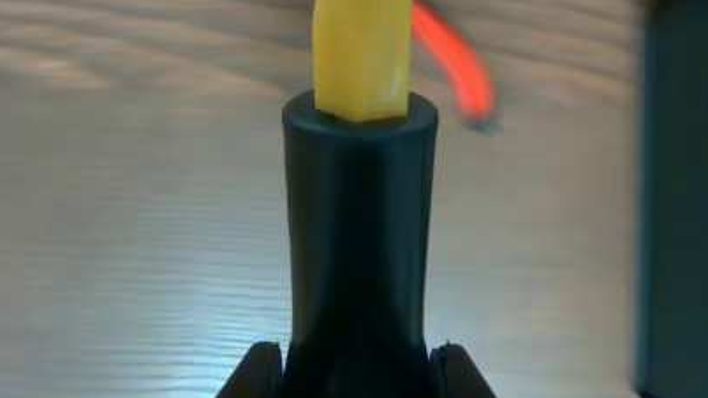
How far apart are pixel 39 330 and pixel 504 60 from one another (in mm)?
238

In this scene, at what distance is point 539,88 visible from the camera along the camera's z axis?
0.260 m

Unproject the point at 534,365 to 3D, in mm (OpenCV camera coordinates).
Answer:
(85, 78, 271)

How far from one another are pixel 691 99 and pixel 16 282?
29.4 centimetres

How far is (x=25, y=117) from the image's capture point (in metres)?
0.245

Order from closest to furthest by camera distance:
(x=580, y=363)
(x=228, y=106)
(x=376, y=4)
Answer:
(x=376, y=4)
(x=228, y=106)
(x=580, y=363)

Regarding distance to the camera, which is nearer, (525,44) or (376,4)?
(376,4)

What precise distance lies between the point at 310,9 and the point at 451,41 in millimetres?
64

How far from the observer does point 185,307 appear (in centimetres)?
25.7

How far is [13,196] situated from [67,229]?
2.7 cm

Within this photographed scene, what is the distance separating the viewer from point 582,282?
269 millimetres

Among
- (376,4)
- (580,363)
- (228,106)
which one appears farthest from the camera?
(580,363)

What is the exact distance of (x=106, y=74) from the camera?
246 mm

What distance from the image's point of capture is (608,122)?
264mm

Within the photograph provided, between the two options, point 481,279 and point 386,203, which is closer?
point 386,203

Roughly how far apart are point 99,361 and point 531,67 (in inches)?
9.22

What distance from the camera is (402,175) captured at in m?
0.067

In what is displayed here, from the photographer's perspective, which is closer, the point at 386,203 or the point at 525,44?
the point at 386,203

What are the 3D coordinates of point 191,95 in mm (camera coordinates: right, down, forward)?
(-71, -45, 249)

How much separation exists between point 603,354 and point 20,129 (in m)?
0.283

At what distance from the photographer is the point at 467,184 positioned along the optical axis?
262 mm

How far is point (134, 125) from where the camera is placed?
0.816ft

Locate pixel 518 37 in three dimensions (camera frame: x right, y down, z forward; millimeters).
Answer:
(76, -74, 258)
